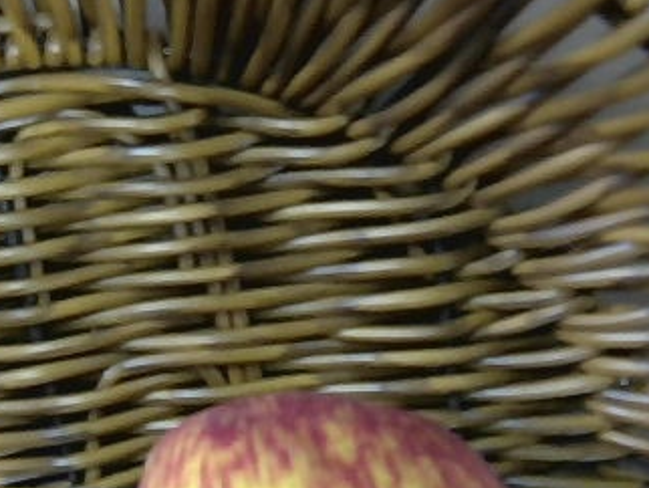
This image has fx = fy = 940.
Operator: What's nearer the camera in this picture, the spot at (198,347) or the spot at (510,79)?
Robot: spot at (510,79)
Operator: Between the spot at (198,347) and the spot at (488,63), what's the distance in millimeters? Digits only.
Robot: 68
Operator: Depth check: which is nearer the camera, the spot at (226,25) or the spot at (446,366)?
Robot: spot at (226,25)
